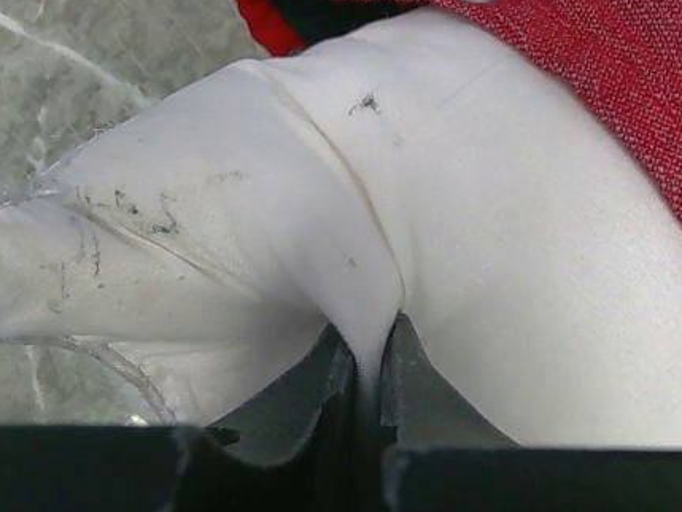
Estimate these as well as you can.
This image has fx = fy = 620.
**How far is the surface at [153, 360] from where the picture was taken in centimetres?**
around 14.8 centimetres

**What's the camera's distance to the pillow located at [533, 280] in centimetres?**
around 14.5 centimetres

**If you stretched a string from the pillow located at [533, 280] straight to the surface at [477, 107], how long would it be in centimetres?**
around 4.7 centimetres

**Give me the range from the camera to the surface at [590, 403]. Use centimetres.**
around 13.9 centimetres

